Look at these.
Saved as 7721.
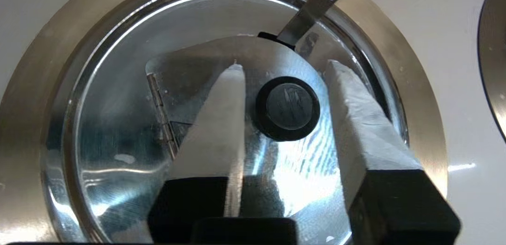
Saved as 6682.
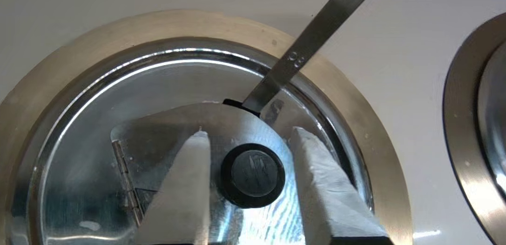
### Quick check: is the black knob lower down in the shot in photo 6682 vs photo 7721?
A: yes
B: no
A

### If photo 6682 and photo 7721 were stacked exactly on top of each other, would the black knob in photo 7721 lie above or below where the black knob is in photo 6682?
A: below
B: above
B

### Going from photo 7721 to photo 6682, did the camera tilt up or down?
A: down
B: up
B

